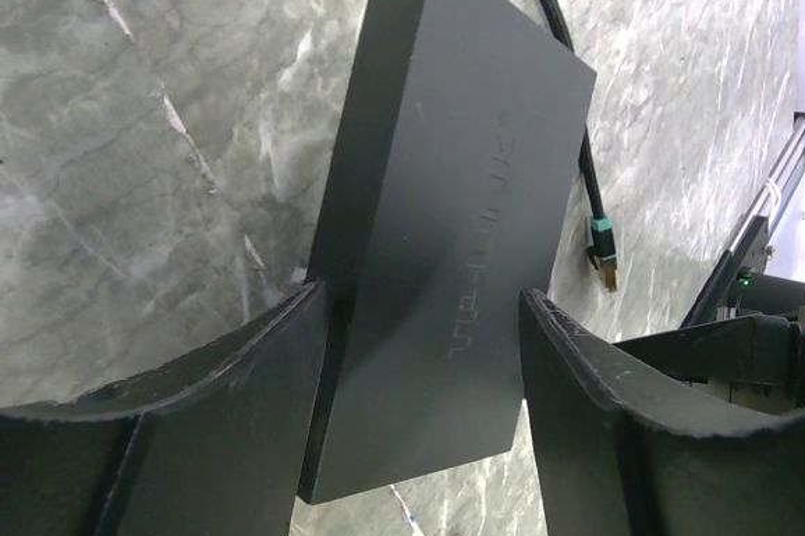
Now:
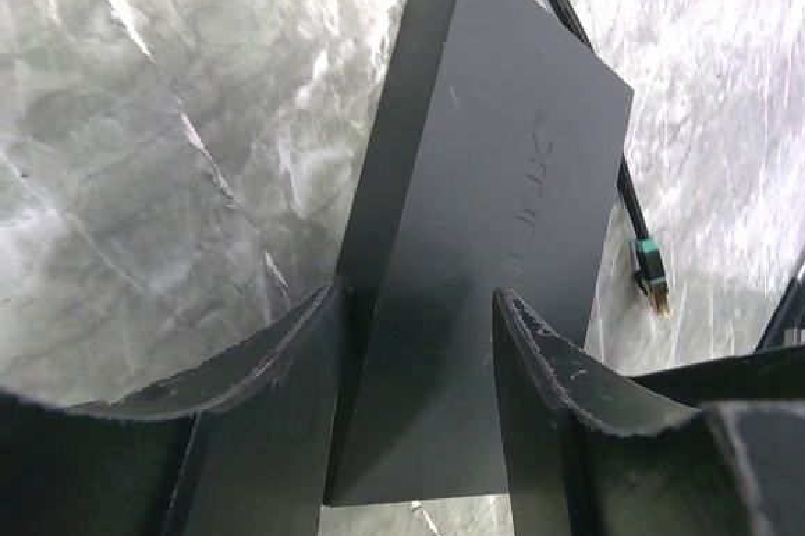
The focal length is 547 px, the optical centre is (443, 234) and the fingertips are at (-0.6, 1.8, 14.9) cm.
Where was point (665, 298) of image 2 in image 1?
[613, 273]
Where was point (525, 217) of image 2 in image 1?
[489, 216]
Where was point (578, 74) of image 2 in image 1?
[543, 69]
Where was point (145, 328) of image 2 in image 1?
[125, 312]
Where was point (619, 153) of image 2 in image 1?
[580, 137]
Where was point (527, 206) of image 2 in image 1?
[490, 205]
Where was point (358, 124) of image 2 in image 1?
[339, 107]
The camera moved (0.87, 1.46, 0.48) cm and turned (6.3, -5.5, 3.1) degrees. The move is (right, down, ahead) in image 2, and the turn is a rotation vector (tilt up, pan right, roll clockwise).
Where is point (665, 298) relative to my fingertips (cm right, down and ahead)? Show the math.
In image 1: (613, 273)
Lens distortion: small
With the camera's turn undone = (613, 273) rotated by (-6.3, 5.5, -3.1) degrees = (679, 325)
Disparity in y = 325 − 298 = 27 px
Pixels from centre = 325 − 234 = 91 px
Depth = (focal length × move down − pixels from centre × move ahead) ÷ disparity = (547 × 1.46 − 91 × 0.48) ÷ 27 = (798.62 − 43.68) ÷ 27 = 754.94 ÷ 27 = 28.0 cm
Right of the camera = (x − centre x) × depth ÷ focal length = (665 − 443) × 28.0 ÷ 547 = 11.4 cm
Down from the camera = (y − centre y) × depth ÷ focal length = (298 − 234) × 28.0 ÷ 547 = 3.3 cm
Offset = (right, down, depth) − fingertips = (11.4, 3.3, 28.0) − (-0.6, 1.8, 14.9) = (12.0, 1.5, 13.1) cm
Between the fingers? no
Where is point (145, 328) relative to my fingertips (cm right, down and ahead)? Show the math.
In image 1: (125, 312)
Lens distortion: small
With the camera's turn undone = (125, 312) rotated by (-6.3, 5.5, -3.1) degrees = (191, 385)
Disparity in y = 385 − 328 = 57 px
Pixels from centre = 385 − 234 = 151 px
Depth = (focal length × move down − pixels from centre × move ahead) ÷ disparity = (547 × 1.46 − 151 × 0.48) ÷ 57 = (798.62 − 72.48) ÷ 57 = 726.14 ÷ 57 = 12.7 cm
Right of the camera = (x − centre x) × depth ÷ focal length = (145 − 443) × 12.7 ÷ 547 = -6.9 cm
Down from the camera = (y − centre y) × depth ÷ focal length = (328 − 234) × 12.7 ÷ 547 = 2.2 cm
Offset = (right, down, depth) − fingertips = (-6.9, 2.2, 12.7) − (-0.6, 1.8, 14.9) = (-6.3, 0.4, -2.2) cm
Between the fingers? no
